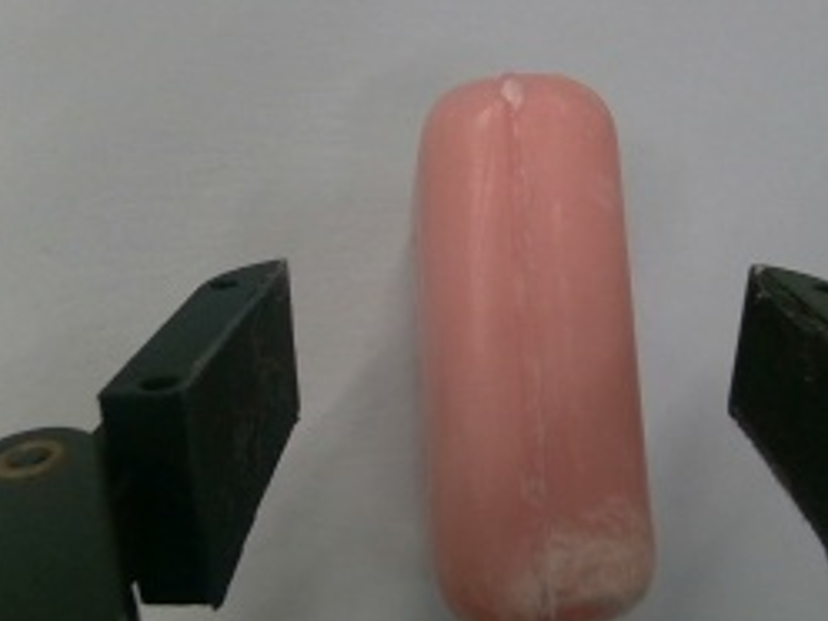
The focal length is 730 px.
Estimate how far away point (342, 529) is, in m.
0.141
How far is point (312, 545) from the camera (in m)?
0.140
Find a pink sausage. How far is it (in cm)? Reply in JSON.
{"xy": [542, 519], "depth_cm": 9.2}
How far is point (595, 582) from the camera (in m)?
0.091
